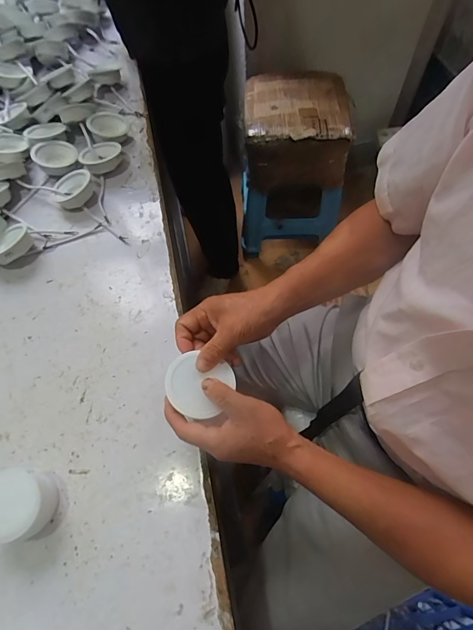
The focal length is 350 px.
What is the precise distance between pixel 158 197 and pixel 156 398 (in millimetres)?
329

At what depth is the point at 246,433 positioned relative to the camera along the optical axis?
33.2cm

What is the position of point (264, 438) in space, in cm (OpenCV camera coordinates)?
(2.6, 11.5, 32.9)

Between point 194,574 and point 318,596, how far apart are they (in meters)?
0.179

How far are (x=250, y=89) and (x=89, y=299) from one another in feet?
2.924

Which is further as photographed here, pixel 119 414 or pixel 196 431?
pixel 119 414

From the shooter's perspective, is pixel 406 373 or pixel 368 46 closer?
pixel 406 373

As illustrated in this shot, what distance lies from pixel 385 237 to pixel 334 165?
75.7 centimetres

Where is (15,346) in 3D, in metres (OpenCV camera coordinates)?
(-0.295, 0.042, 0.471)

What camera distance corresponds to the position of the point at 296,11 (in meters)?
1.017

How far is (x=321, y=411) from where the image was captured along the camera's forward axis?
46.3 centimetres

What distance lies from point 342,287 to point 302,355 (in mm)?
156

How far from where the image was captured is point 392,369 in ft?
1.065

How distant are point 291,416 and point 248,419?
0.277m

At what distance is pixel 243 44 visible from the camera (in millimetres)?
1038

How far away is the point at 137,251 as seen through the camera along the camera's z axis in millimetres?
529

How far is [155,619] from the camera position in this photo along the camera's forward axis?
33.3 cm

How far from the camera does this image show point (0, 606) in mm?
344

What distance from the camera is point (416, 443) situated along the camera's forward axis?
31.4cm

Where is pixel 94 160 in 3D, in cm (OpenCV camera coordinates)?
(-23.0, -25.0, 57.4)

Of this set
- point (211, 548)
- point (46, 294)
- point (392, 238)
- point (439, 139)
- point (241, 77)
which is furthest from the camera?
point (241, 77)

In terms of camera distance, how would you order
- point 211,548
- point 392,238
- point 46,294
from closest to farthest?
1. point 211,548
2. point 392,238
3. point 46,294

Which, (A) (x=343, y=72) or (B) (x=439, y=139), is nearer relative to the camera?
(B) (x=439, y=139)
